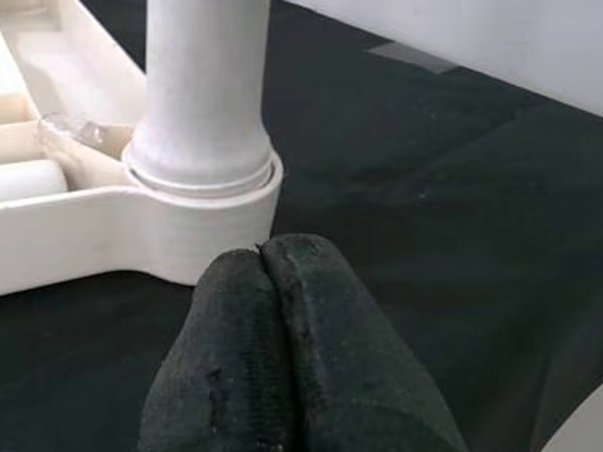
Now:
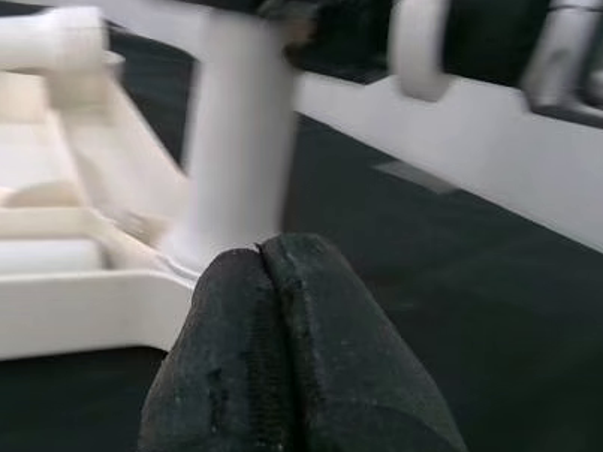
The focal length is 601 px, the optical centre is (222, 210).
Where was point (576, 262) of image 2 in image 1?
[589, 134]
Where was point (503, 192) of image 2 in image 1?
[505, 64]
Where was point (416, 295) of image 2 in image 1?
[421, 187]
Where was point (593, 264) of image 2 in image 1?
out of view
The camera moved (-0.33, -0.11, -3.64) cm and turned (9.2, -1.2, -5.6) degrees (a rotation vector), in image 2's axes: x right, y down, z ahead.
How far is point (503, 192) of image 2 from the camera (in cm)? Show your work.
In image 1: (505, 64)
Lens distortion: small
Corrected for the turn = (505, 64) rotated by (-9.2, 1.2, 5.6) degrees = (522, 190)
Shift in x = 522 − 503 = 19 px
Pixels from centre = 522 − 222 = 300 px
Depth = (focal length × move right − pixels from centre × move ahead) / shift = (601 × (-0.33) − 300 × (-3.64)) / 19 = (-198.33 − (-1092)) / 19 = 893.67 / 19 = 47.0 cm
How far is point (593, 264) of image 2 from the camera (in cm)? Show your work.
In image 1: out of view, so can't triangulate
Depth by eye ≈ 40.1 cm
